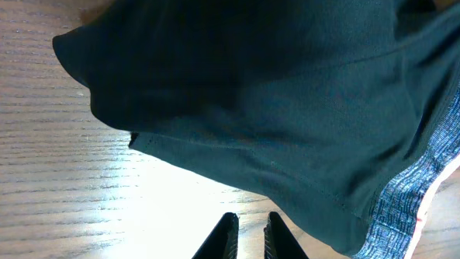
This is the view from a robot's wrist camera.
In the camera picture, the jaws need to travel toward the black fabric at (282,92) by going up.
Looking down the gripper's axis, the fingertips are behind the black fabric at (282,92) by 8.8 cm.
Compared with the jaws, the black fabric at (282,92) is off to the right.
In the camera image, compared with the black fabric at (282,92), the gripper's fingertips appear lower.
